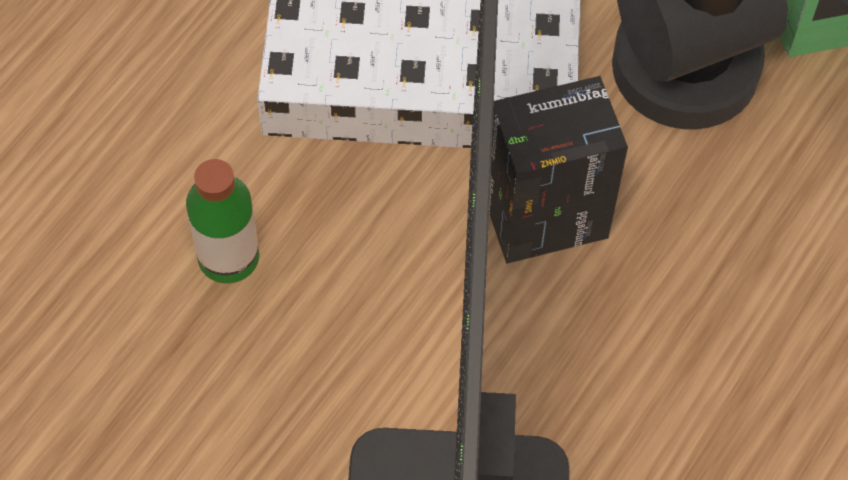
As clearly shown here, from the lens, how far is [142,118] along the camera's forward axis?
157.0 cm

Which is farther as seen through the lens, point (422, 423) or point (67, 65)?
point (67, 65)

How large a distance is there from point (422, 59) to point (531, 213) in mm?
181

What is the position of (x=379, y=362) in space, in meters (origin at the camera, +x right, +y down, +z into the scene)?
(-0.036, 0.098, 1.466)

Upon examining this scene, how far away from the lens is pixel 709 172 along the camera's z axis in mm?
1551

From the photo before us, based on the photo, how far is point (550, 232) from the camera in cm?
148.0

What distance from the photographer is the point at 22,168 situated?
154.6cm

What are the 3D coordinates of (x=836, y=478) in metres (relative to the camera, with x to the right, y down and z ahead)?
(0.320, 0.185, 1.424)

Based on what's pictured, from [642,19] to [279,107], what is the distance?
0.307 meters

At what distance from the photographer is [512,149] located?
138.6cm

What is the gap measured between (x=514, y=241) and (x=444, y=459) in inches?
7.36

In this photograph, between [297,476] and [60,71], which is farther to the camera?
[60,71]

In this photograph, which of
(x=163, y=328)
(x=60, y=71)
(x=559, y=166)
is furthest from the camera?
(x=60, y=71)

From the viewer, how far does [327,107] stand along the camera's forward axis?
59.70 inches

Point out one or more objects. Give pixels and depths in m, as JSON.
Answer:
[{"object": "box", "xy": [555, 168], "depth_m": 1.387}]

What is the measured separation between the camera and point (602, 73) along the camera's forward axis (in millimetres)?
1597

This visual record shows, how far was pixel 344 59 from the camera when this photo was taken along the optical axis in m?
1.533

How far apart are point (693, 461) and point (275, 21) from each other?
0.505 m
